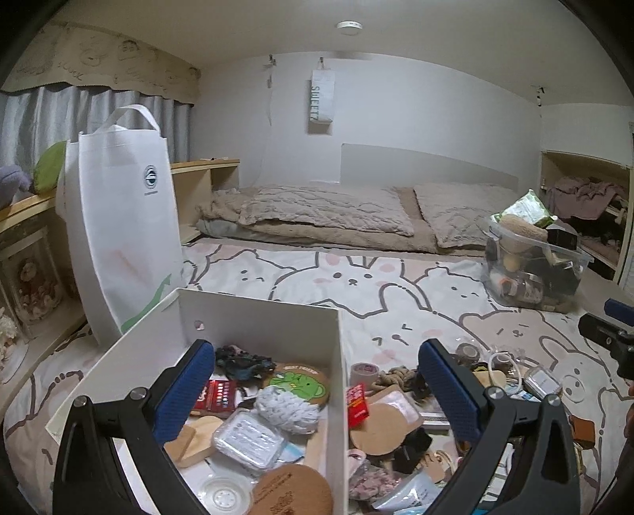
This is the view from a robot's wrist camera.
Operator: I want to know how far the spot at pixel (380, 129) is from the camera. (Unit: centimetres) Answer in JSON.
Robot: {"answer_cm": 108.2}
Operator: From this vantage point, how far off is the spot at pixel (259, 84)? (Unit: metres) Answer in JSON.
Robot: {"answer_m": 1.011}
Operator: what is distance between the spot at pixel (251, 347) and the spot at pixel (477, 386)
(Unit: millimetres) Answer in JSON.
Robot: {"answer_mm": 357}
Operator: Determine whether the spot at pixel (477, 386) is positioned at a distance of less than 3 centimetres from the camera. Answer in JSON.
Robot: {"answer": false}
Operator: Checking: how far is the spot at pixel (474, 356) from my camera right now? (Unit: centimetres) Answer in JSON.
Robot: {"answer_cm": 33.9}
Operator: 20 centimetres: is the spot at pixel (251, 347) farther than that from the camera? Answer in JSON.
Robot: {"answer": true}
